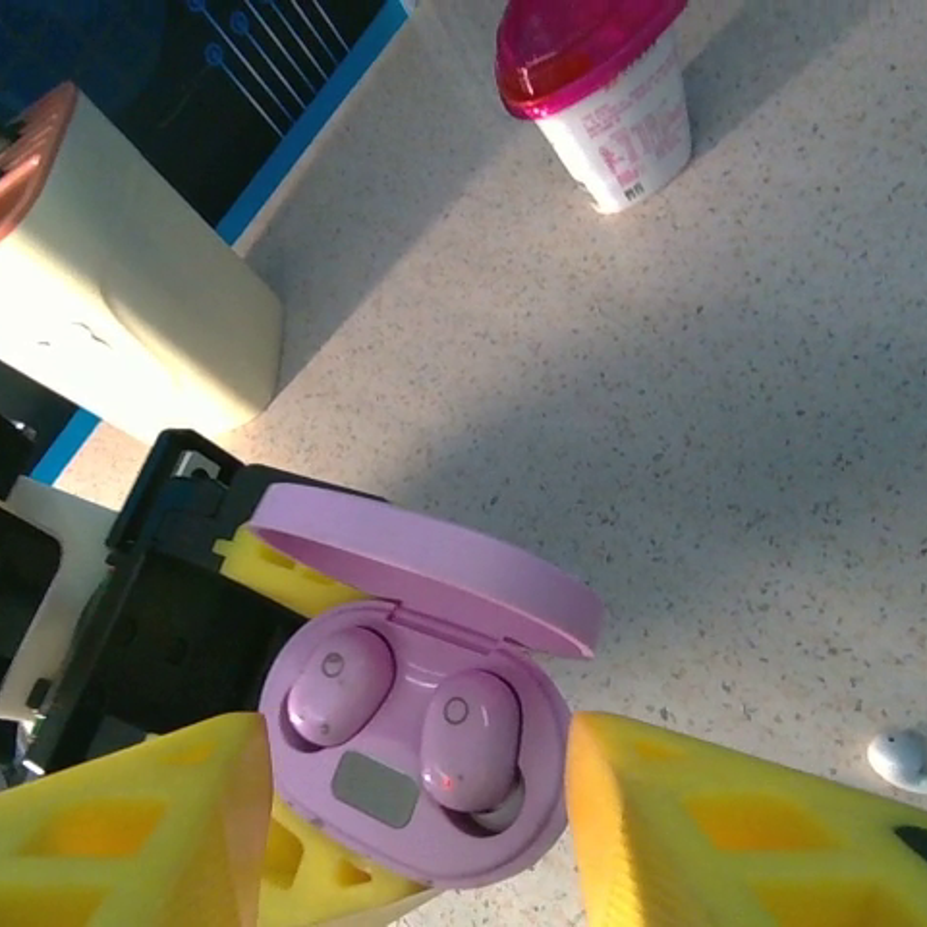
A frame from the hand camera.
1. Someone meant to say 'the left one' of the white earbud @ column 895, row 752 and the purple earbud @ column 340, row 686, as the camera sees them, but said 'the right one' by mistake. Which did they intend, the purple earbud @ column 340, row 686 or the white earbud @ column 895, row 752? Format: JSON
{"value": "the purple earbud"}
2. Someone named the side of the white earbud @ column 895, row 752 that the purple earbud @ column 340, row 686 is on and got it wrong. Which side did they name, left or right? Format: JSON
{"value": "right"}
